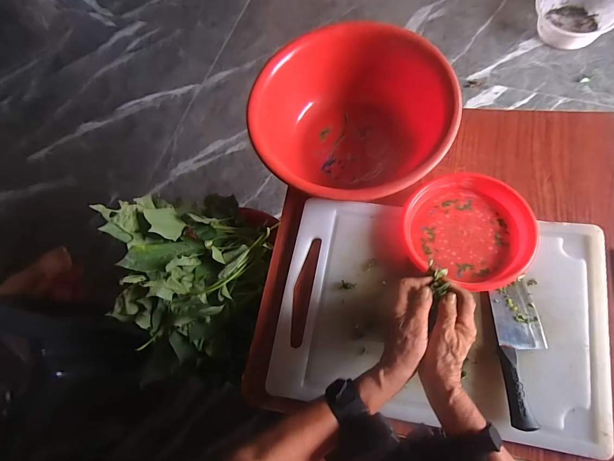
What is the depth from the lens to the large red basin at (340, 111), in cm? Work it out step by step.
Edges: (247, 108), (462, 108)
Actual size across the line of sight ≈ 36.7 cm
Size in pixels = 462 - 247 = 215 px
Focal length ≈ 320 px
Depth = focal length × actual size / size in pixels = 320 × 36.7 / 215 = 54.6 cm
